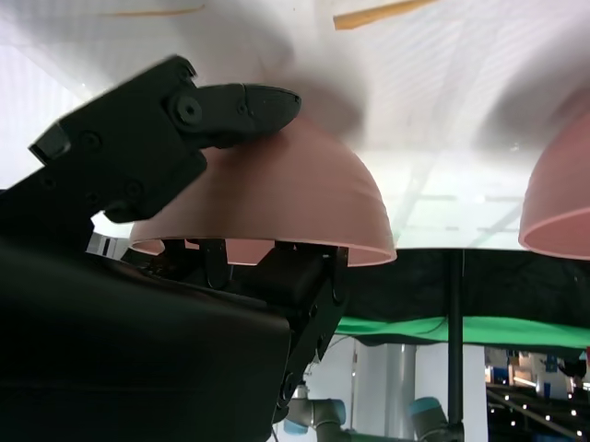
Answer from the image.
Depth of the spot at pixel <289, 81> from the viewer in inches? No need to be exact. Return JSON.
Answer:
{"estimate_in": 7}
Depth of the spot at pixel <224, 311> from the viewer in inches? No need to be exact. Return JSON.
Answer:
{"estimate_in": 3}
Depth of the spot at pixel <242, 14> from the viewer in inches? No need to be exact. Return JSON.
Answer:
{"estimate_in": 5}
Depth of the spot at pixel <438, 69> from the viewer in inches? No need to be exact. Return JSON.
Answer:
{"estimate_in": 6}
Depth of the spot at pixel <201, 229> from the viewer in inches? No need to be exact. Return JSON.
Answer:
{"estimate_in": 4}
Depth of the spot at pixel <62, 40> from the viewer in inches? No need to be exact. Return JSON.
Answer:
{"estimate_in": 6}
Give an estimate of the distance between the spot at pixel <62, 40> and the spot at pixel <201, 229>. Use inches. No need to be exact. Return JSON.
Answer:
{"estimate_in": 5}
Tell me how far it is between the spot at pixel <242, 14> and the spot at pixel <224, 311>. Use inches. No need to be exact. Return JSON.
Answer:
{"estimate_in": 5}
